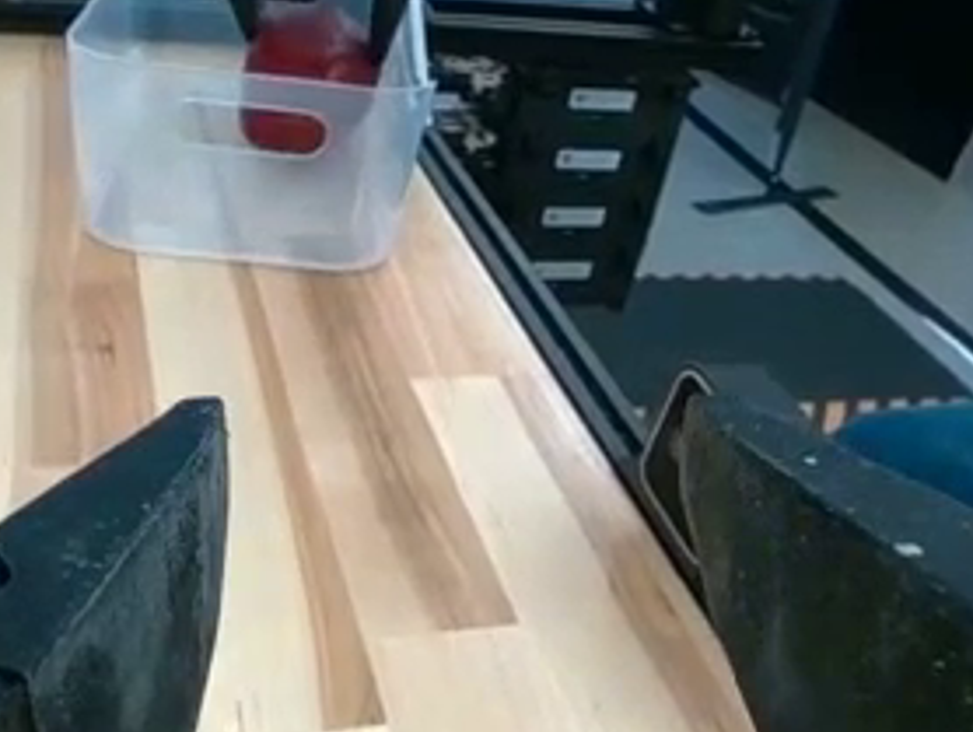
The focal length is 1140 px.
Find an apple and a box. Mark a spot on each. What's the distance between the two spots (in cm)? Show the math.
Apple: at (309, 47), depth ≈ 52.2 cm
Box: at (190, 194), depth ≈ 43.6 cm
Offset across the image ≈ 8.3 cm
Depth offset = 52.2 − 43.6 = 8.6 cm
Distance = √(offset across the image² + depth offset²) = √(8.3² + 8.6²) = 12.0 cm
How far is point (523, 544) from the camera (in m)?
0.33
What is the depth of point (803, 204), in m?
2.80
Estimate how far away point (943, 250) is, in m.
2.67
